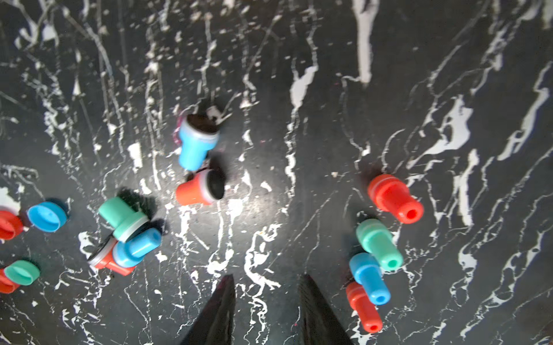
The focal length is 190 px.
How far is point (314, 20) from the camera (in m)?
0.13
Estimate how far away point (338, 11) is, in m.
0.12
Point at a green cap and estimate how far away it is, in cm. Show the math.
Position in the image: (373, 234)
Edge pixels: (370, 253), (391, 234)
Size in the image = √((391 − 370)² + (253 − 234)²) = 28 px
True size ≈ 2.4 cm
Depth = focal length × true size ÷ size in the image = 190 × 2.4 ÷ 28 = 16.3 cm
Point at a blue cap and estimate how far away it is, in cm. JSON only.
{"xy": [47, 216], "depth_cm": 18.0}
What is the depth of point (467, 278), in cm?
20.9
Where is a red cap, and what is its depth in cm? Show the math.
Position in the image: (392, 199)
Edge pixels: (387, 211), (406, 185)
Size in the image = √((406 − 387)² + (211 − 185)²) = 32 px
True size ≈ 2.4 cm
Depth = focal length × true size ÷ size in the image = 190 × 2.4 ÷ 32 = 14.2 cm
